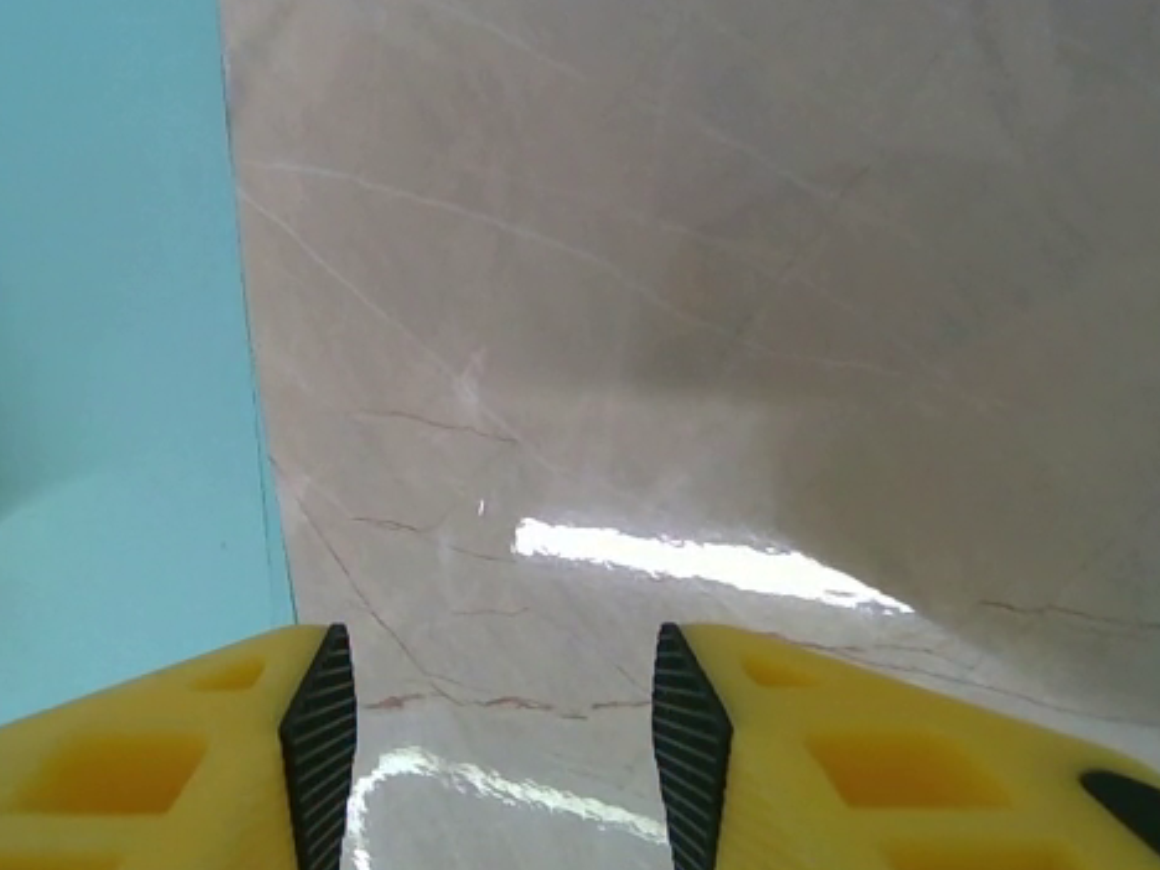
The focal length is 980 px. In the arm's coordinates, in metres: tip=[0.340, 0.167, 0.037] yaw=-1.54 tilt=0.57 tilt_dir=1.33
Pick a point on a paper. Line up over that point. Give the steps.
Paper: at (3, 204)
Going straight down, the gripper lands at: (621, 544)
Gap right in the picture ~ -0.101 m
Gap up in the picture ~ 0.032 m
Picture right, in the arm's axes = (cos(yaw), sin(yaw)) = (cos(-1.54), sin(-1.54)) = (0.031, -1.000)
Picture up, in the arm's axes = (-sin(yaw), cos(yaw)) = (1.000, 0.031)
Move = gap right * picture right + gap up * picture up = -0.101 * (0.031, -1.000) + 0.032 * (1.000, 0.031) = (0.029, 0.102) m
Target = tip + move = (0.340, 0.167) + (0.029, 0.102) = (0.369, 0.269) m
Length of the move = sqrt(0.029**2 + 0.102**2) = 0.106 m
Lined up before moving (within 0.02 m)? 0.106 >= 0.02, so no
